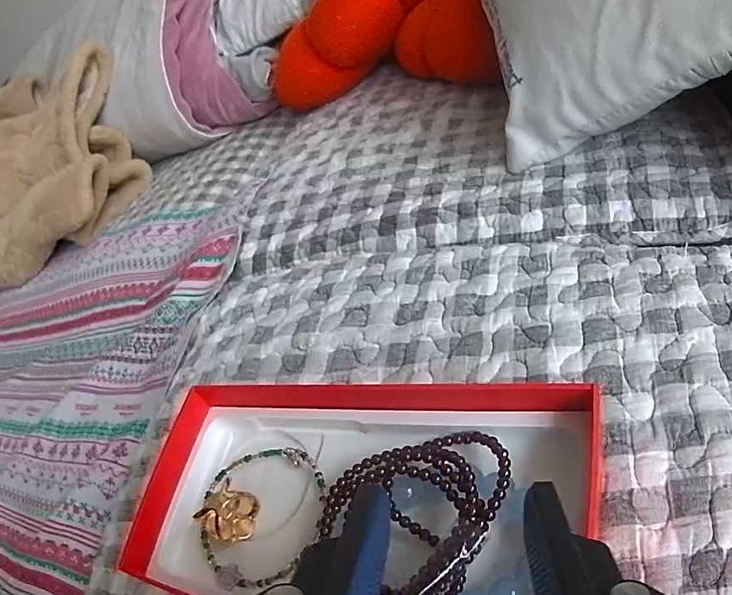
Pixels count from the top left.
What depth would a depth sensor at the camera report for the spot at pixel x=379, y=331? Answer: About 11.5 inches from the camera.
Find the depth of the spot at pixel x=677, y=440. Answer: Estimated at 7.0 inches.
If I'm looking through this camera, how far away is the spot at pixel x=659, y=353? Answer: Somewhere near 8.3 inches.
What's the camera depth reading for the spot at pixel x=490, y=593? Answer: 5.1 inches from the camera.
Of the spot at pixel x=631, y=71 and the spot at pixel x=442, y=542, which has the smaller depth? Answer: The closer one is the spot at pixel x=442, y=542.
